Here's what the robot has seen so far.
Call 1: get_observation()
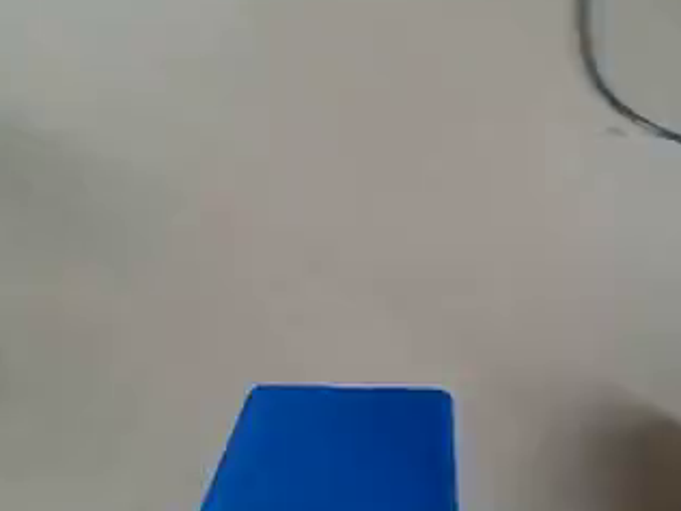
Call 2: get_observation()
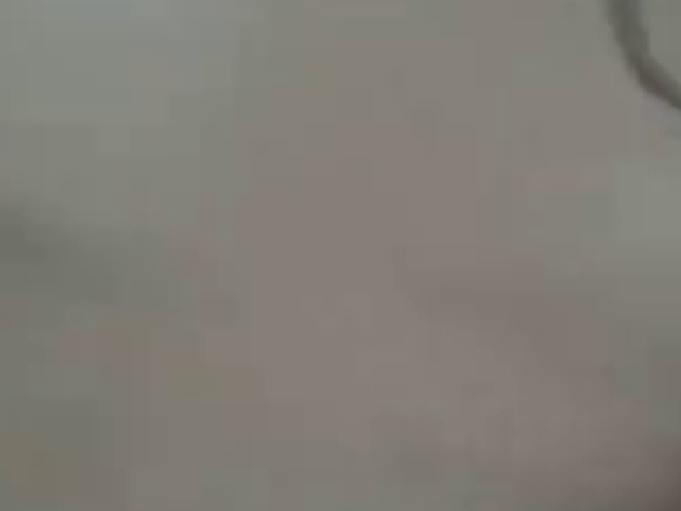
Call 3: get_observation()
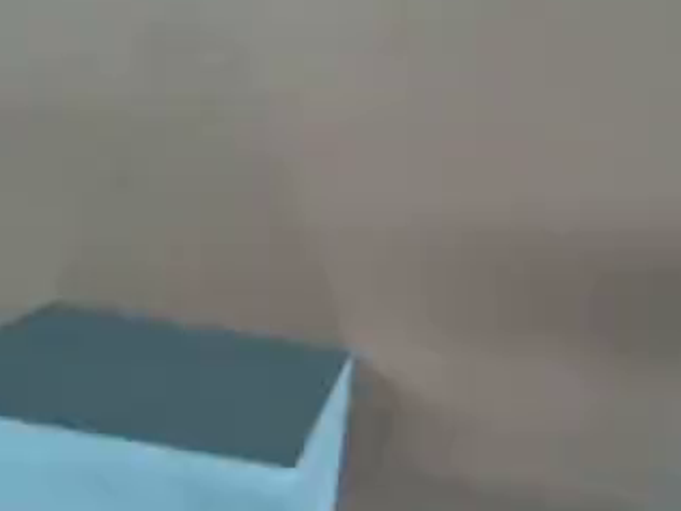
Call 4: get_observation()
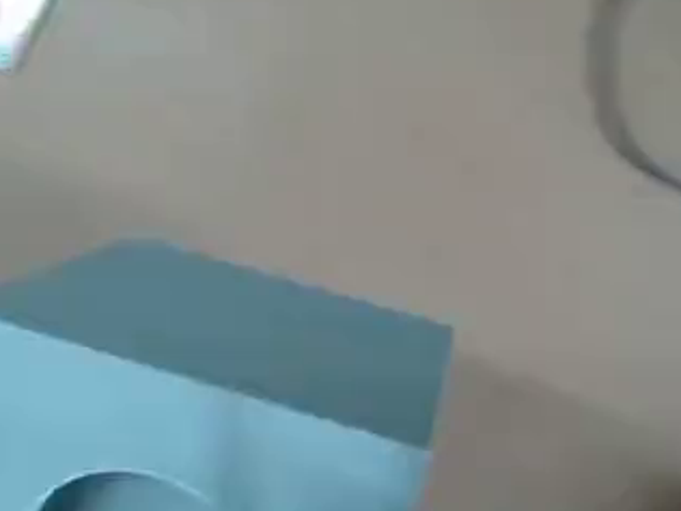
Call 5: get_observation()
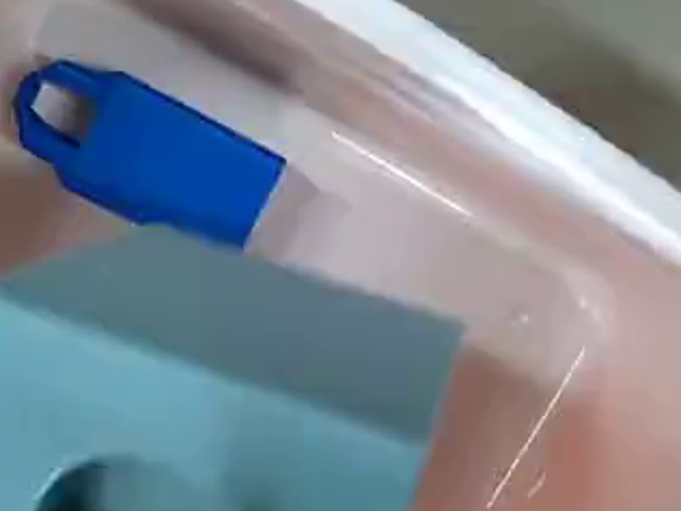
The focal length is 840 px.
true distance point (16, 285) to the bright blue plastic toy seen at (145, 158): 17 centimetres.
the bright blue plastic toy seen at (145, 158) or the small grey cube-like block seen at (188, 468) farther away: The bright blue plastic toy.
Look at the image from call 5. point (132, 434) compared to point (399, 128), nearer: Point (132, 434).
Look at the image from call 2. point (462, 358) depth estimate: 37 centimetres.
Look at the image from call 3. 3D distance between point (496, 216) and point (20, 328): 13 centimetres.
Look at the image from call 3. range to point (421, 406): 23 centimetres.
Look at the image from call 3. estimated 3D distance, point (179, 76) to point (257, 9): 3 centimetres.
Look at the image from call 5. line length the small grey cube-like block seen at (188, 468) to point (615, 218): 14 centimetres.
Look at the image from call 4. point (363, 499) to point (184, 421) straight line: 3 centimetres.
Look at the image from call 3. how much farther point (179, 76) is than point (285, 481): 7 centimetres.
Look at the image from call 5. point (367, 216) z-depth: 36 centimetres.
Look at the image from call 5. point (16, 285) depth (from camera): 16 centimetres.
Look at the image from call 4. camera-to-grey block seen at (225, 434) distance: 15 centimetres.
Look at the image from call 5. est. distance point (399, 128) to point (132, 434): 22 centimetres.
